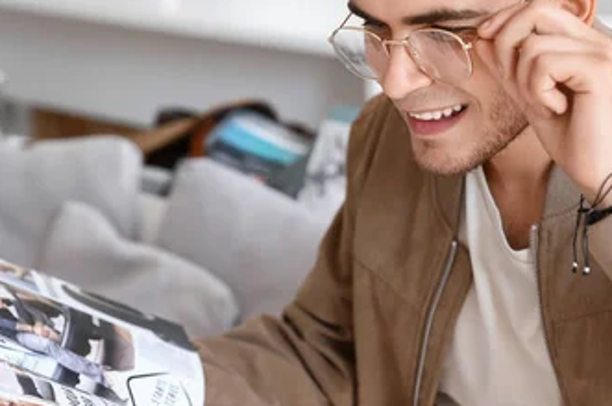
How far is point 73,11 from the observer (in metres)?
3.31

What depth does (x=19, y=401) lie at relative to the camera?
1035 millimetres

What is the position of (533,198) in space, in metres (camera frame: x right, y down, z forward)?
(0.22, 0.00, 1.30)

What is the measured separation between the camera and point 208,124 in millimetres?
2582

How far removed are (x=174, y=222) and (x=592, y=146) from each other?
1.32 meters

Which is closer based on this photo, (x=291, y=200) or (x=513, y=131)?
(x=513, y=131)

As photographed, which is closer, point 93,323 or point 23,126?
point 93,323

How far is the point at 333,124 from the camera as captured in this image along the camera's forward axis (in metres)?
2.28

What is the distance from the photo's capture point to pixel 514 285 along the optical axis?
130cm

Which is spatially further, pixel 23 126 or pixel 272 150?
pixel 23 126

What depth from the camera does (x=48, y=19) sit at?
387 centimetres

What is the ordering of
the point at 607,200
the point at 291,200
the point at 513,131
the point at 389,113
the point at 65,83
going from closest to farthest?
the point at 607,200, the point at 513,131, the point at 389,113, the point at 291,200, the point at 65,83

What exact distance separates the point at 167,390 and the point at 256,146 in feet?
4.07

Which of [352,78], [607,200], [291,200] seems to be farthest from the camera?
[352,78]

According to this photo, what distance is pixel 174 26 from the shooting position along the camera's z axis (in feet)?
10.1

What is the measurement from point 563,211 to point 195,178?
1.07 m

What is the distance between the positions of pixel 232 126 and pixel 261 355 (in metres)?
1.10

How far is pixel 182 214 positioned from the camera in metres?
2.21

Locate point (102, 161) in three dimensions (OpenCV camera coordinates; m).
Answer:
(-0.36, -0.07, 2.37)

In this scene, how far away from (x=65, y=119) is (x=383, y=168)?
2.89 metres

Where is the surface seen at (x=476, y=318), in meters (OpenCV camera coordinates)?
(0.17, 0.12, 1.34)

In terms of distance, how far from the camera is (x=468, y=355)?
53.1 inches

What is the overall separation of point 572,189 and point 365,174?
0.97ft
